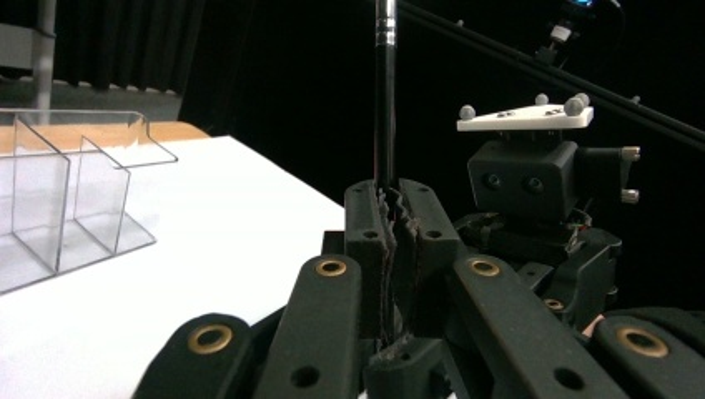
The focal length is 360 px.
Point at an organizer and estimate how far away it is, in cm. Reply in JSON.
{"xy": [73, 221], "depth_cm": 24.4}
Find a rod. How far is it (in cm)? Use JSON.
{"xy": [384, 27], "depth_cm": 10.7}
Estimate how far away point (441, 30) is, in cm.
107.3
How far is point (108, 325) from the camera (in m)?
0.241
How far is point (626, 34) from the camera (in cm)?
92.4
